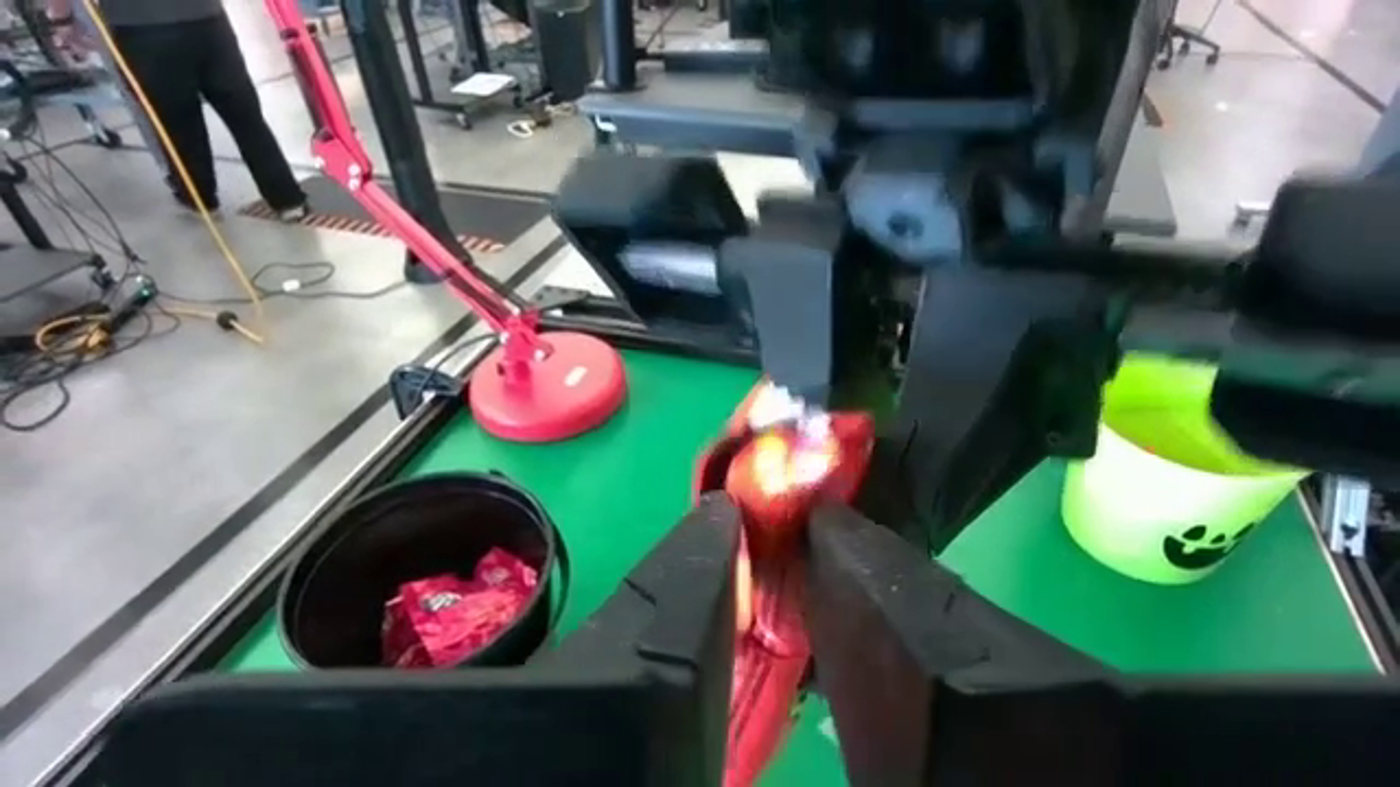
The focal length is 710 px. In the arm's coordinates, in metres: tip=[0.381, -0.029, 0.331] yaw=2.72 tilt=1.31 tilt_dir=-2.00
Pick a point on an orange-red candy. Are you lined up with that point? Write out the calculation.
Orange-red candy: pixel (771, 573)
Spot straight below the gripper: (769, 560)
Gap right in the picture: about 0.000 m
Gap up in the picture: about -0.003 m
Picture right, in the arm's axes = (cos(yaw), sin(yaw)) = (cos(2.72), sin(2.72)) = (-0.912, 0.409)
Picture up, in the arm's axes = (-sin(yaw), cos(yaw)) = (-0.409, -0.912)
Move = gap right * picture right + gap up * picture up = 0.000 * (-0.912, 0.409) + (-0.003) * (-0.409, -0.912) = (0.001, 0.003) m
Goal = tip + move = (0.381, -0.029) + (0.001, 0.003) = (0.382, -0.026) m
Distance to move = sqrt(0.001^2 + 0.003^2) = 0.003 m
Lined up (within 0.02 m)? 0.003 < 0.02, so yes
